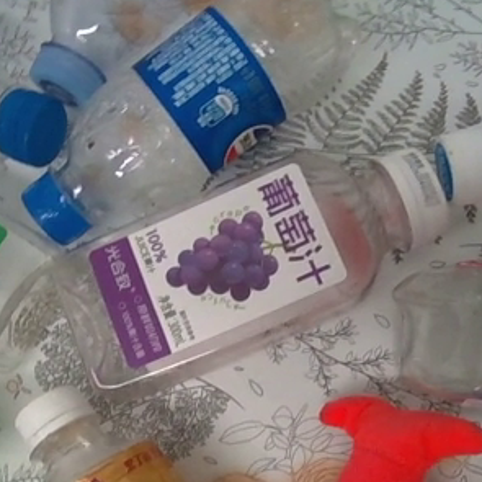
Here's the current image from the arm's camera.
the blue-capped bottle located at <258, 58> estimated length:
152 millimeters
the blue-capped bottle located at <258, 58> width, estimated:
54 millimeters
